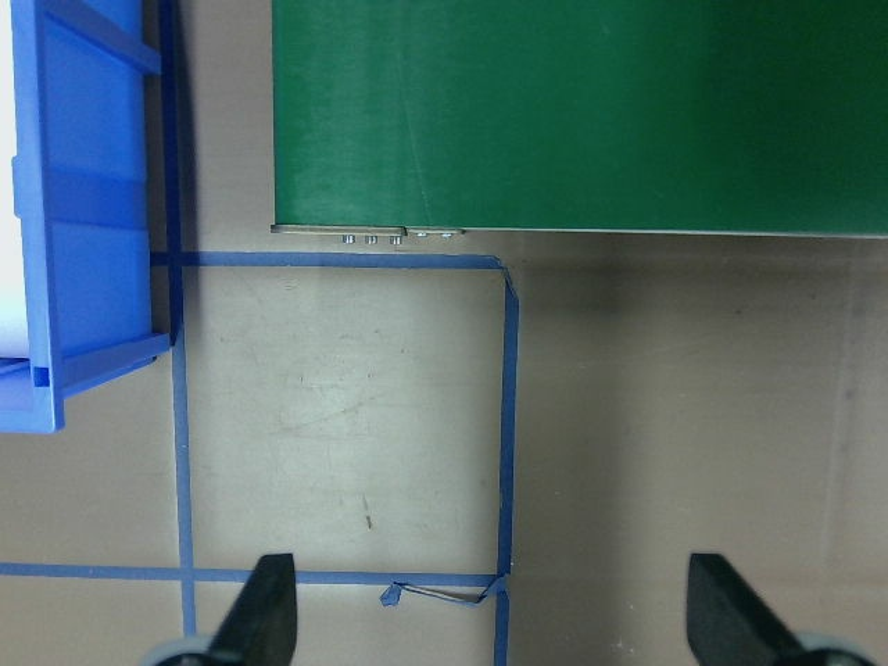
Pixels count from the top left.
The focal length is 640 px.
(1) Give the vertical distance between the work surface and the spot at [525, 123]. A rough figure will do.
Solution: 7 cm.
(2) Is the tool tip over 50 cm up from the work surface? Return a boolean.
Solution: False.
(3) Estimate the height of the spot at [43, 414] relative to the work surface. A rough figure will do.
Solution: 14 cm.
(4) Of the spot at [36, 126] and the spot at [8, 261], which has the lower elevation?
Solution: The spot at [8, 261].
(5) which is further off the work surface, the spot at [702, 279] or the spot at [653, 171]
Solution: The spot at [653, 171].
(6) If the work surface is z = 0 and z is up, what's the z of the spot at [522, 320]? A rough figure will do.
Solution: 0 cm.
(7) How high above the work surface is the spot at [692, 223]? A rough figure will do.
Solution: 7 cm.
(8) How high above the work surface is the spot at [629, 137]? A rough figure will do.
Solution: 7 cm.
